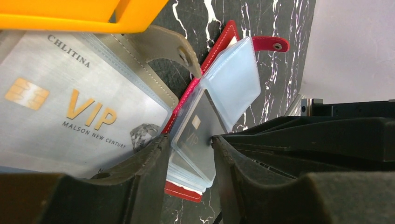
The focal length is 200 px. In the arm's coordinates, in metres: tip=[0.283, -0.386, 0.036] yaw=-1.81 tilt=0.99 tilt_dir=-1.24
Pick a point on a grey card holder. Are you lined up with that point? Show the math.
Grey card holder: at (158, 46)
Spot straight below the gripper: (182, 135)
Offset right in the image ~ -0.028 m
Offset up in the image ~ 0.066 m
Image right, in the arm's axes = (cos(yaw), sin(yaw)) = (cos(-1.81), sin(-1.81)) = (-0.237, -0.972)
Image up, in the arm's axes = (-sin(yaw), cos(yaw)) = (0.972, -0.237)
Move = offset right * image right + offset up * image up = -0.028 * (-0.237, -0.972) + 0.066 * (0.972, -0.237) = (0.071, 0.012) m
New position = tip + move = (0.283, -0.386) + (0.071, 0.012) = (0.354, -0.374) m
Distance to move = sqrt(0.071**2 + 0.012**2) = 0.072 m
Lined up (within 0.02 m)? 0.072 >= 0.02, so no
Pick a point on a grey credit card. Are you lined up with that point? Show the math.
Grey credit card: at (193, 135)
Spot straight below the gripper: (182, 135)
Offset right in the image ~ 0.012 m
Offset up in the image ~ -0.006 m
Image right, in the arm's axes = (cos(yaw), sin(yaw)) = (cos(-1.81), sin(-1.81)) = (-0.237, -0.972)
Image up, in the arm's axes = (-sin(yaw), cos(yaw)) = (0.972, -0.237)
Move = offset right * image right + offset up * image up = 0.012 * (-0.237, -0.972) + (-0.006) * (0.972, -0.237) = (-0.009, -0.010) m
New position = tip + move = (0.283, -0.386) + (-0.009, -0.010) = (0.274, -0.396) m
Distance to move = sqrt((-0.009)**2 + (-0.010)**2) = 0.013 m
Lined up (within 0.02 m)? 0.013 < 0.02, so yes
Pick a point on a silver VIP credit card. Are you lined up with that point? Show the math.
Silver VIP credit card: at (70, 108)
Spot straight below the gripper: (182, 135)
Offset right in the image ~ -0.072 m
Offset up in the image ~ 0.044 m
Image right, in the arm's axes = (cos(yaw), sin(yaw)) = (cos(-1.81), sin(-1.81)) = (-0.237, -0.972)
Image up, in the arm's axes = (-sin(yaw), cos(yaw)) = (0.972, -0.237)
Move = offset right * image right + offset up * image up = -0.072 * (-0.237, -0.972) + 0.044 * (0.972, -0.237) = (0.060, 0.060) m
New position = tip + move = (0.283, -0.386) + (0.060, 0.060) = (0.343, -0.326) m
Distance to move = sqrt(0.060**2 + 0.060**2) = 0.085 m
Lined up (within 0.02 m)? 0.085 >= 0.02, so no
